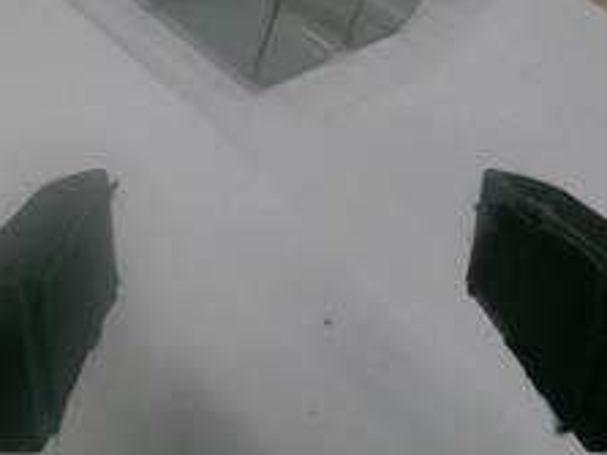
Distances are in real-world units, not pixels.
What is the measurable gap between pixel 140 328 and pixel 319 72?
14.0 cm

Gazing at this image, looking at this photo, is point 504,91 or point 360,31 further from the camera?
point 504,91

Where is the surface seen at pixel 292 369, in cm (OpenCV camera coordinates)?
(-0.3, 3.4, 14.6)

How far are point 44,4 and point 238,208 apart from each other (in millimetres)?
115

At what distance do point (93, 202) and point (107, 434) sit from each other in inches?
2.38

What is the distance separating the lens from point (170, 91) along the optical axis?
200 mm

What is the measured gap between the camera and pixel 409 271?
0.592ft

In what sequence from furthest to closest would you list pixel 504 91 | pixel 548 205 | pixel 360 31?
pixel 504 91, pixel 360 31, pixel 548 205

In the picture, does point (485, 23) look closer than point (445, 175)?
No

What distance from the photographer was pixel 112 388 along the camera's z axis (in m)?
0.127

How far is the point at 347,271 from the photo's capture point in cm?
17.2

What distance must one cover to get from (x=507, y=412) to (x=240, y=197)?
0.301ft

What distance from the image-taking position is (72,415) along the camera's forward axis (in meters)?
0.120

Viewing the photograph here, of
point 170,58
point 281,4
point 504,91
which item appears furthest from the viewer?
point 504,91

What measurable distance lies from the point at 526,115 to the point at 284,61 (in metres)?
0.117

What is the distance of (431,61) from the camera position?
27.4cm

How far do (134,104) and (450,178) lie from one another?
0.114m

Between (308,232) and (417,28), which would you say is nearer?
(308,232)

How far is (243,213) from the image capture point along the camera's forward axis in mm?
173

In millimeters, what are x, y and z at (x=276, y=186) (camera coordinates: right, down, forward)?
(-9, -13, 186)

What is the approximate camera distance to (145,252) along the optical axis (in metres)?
0.153

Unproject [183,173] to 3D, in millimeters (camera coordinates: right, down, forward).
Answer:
(-36, -16, 176)

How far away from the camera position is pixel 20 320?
0.207ft
